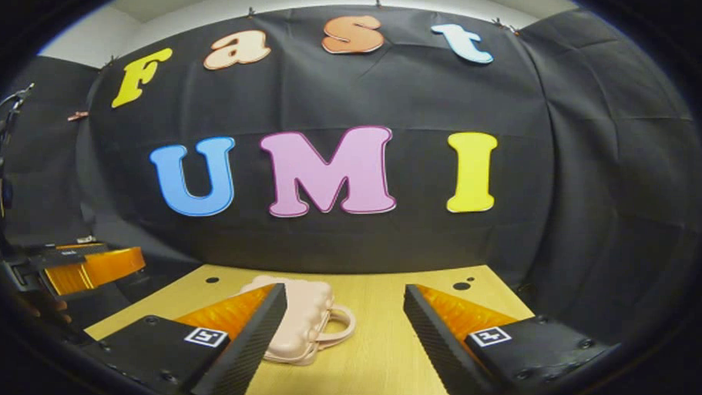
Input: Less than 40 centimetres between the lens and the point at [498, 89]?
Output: no
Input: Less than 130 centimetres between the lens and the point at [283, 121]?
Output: yes
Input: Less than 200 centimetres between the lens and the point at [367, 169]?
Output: yes
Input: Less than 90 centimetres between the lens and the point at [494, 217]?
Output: yes
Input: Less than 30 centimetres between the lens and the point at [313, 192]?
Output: no
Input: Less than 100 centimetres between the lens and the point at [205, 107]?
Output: yes
